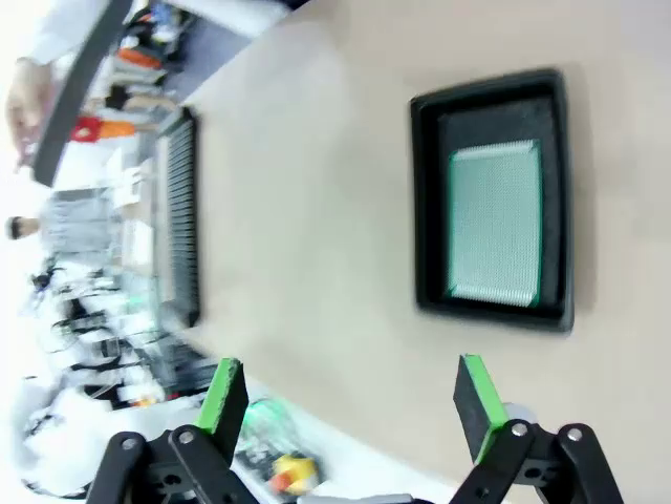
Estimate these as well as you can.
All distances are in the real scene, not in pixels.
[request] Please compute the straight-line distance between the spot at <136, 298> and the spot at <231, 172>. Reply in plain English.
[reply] approx 5.9 feet
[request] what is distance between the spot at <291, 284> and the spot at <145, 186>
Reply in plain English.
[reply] I'd say 5.2 feet.
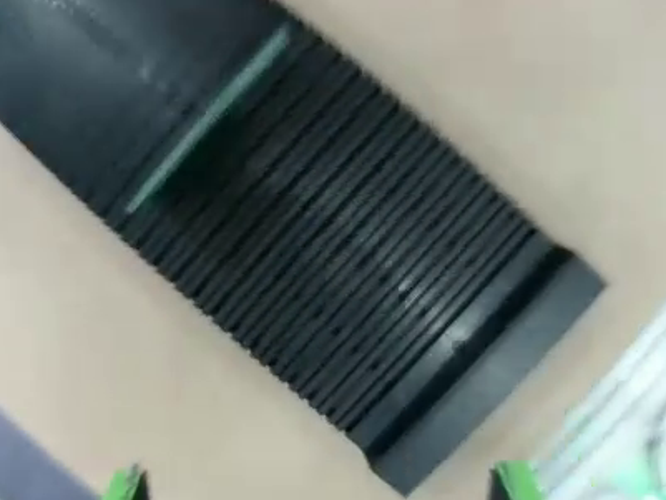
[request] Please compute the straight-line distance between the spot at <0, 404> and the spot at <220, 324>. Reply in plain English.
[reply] approx 0.6 feet
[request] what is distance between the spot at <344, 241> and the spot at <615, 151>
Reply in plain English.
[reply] I'd say 0.6 feet.
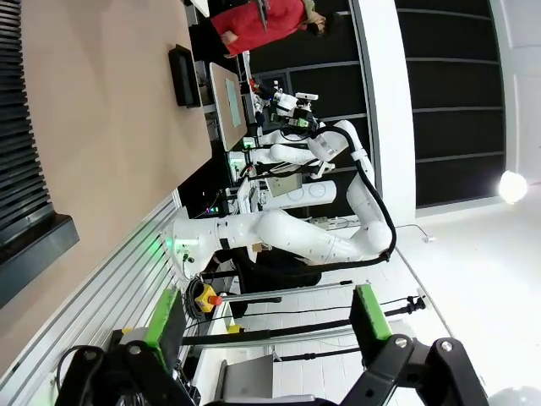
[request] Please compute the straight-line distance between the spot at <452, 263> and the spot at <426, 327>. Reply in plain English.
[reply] approx 4.4 feet
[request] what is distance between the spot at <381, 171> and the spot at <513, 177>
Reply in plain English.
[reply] I'd say 8.1 feet.
